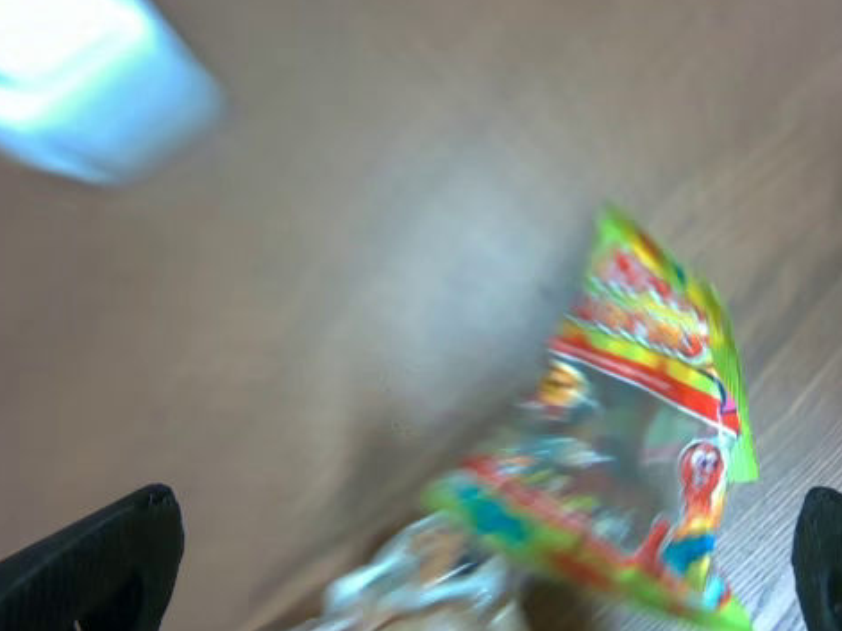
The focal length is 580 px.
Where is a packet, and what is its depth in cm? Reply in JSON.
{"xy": [590, 490], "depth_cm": 24.4}
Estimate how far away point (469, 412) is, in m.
0.30
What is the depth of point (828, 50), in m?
0.31
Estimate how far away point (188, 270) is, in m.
0.31
